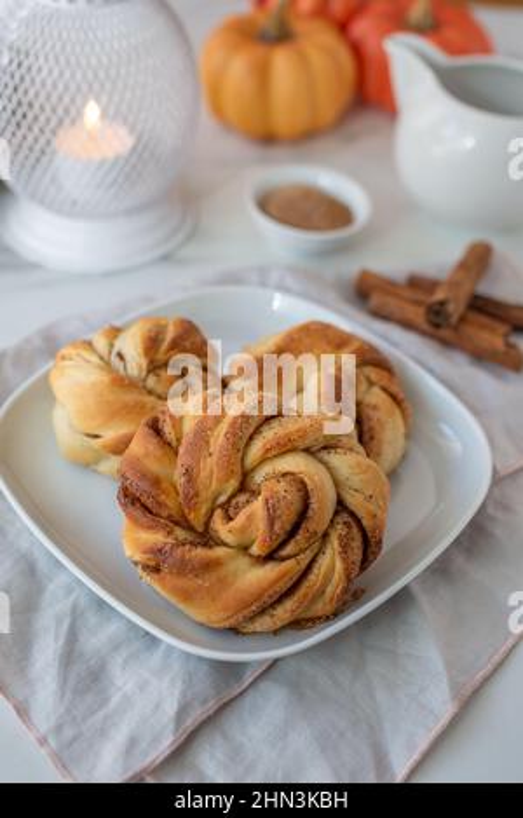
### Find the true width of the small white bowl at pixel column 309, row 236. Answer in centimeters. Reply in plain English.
A grasp on the small white bowl at pixel column 309, row 236 requires a jaw opening of about 6.4 cm.

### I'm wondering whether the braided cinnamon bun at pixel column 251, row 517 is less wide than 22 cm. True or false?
True

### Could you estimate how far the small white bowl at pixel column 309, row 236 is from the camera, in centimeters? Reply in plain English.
The small white bowl at pixel column 309, row 236 has a depth from the camera of 74.8 cm.

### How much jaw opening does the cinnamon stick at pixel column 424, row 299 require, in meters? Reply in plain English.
The estimated width of the cinnamon stick at pixel column 424, row 299 is 0.013 m.

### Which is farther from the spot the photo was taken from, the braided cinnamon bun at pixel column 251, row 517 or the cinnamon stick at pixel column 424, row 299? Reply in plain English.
Between the braided cinnamon bun at pixel column 251, row 517 and the cinnamon stick at pixel column 424, row 299, the one lying at greater depth is the cinnamon stick.

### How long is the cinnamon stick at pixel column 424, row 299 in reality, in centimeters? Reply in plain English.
The maximum extent of the cinnamon stick at pixel column 424, row 299 is roughly 7.9 cm.

